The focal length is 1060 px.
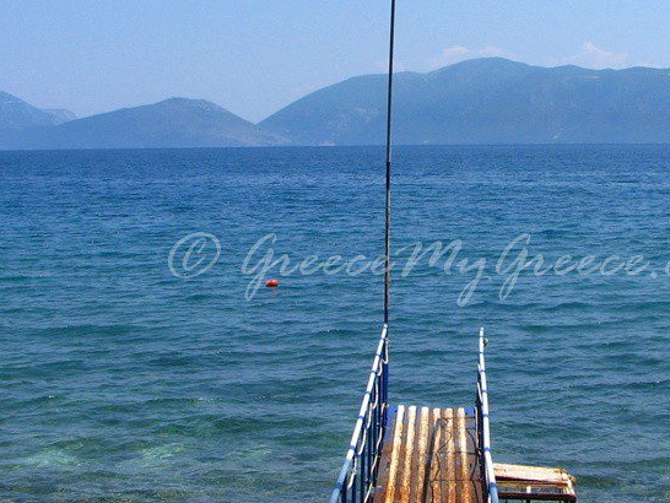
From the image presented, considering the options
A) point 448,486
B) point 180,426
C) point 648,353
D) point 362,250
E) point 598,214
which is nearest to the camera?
point 448,486

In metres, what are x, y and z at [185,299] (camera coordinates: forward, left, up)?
(34.28, 4.64, -1.53)

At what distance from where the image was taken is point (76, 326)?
2985 cm

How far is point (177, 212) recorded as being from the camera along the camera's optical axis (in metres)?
75.4

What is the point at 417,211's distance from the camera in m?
74.2

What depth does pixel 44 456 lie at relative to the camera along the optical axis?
1798cm

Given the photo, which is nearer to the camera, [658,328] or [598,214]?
[658,328]

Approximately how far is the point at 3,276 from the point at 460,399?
81.3ft

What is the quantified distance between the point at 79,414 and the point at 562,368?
1004cm

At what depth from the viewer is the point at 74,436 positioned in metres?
19.1

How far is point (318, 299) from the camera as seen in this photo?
33.7 m

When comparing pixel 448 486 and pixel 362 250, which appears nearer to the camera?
pixel 448 486

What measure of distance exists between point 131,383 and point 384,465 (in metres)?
12.2

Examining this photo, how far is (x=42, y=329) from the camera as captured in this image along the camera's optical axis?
29.5 meters

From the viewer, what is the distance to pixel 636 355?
24.0 meters

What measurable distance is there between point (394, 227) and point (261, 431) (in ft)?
142

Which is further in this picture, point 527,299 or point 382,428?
point 527,299

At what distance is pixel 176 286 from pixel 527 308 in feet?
41.9

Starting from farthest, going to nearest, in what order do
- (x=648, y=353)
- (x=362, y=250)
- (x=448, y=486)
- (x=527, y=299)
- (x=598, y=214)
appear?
(x=598, y=214)
(x=362, y=250)
(x=527, y=299)
(x=648, y=353)
(x=448, y=486)

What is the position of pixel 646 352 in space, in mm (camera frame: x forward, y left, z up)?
(24278, -7291, -2386)

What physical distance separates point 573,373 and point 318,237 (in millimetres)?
35036

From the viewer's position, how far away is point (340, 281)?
3796cm

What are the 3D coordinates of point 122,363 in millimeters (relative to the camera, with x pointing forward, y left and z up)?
(25097, 4823, -2576)
